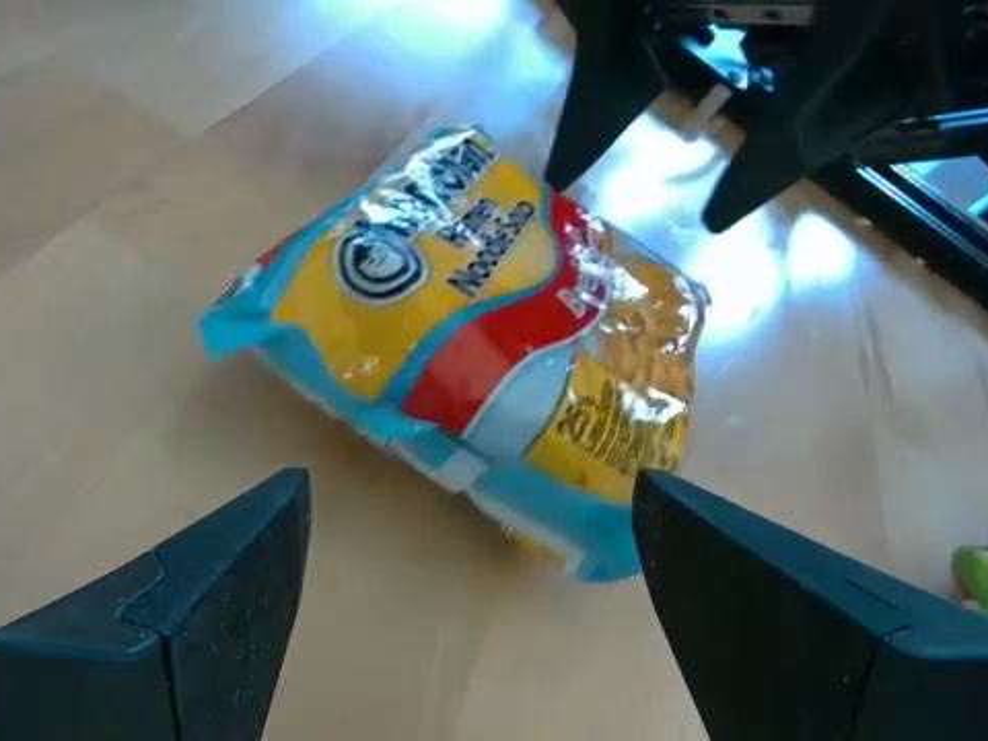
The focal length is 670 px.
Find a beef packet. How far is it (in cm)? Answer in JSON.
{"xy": [462, 344], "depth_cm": 15.6}
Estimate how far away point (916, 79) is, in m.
0.20
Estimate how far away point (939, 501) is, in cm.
28.6
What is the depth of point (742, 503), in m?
0.23
